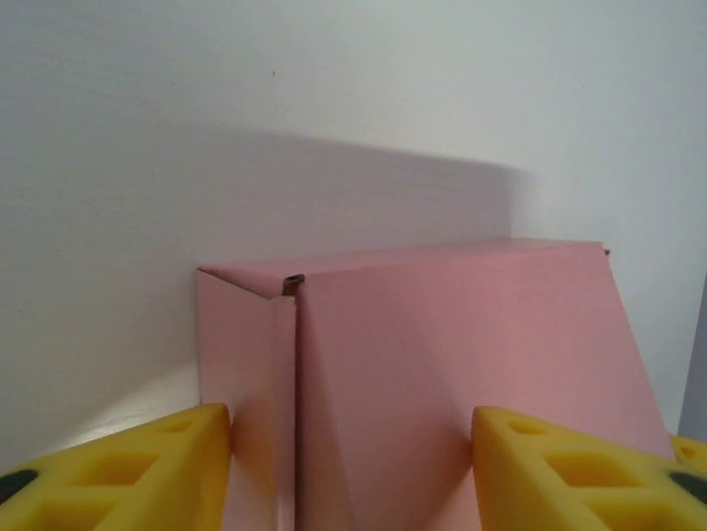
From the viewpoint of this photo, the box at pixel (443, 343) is 3.7in away.
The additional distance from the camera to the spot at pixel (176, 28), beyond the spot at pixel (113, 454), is 1.0in.
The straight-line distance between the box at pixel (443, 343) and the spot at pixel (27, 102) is 3.7in.
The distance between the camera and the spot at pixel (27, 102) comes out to 3.2in.
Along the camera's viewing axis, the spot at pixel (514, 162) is 8.0in out.
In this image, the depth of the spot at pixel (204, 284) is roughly 4.0in.
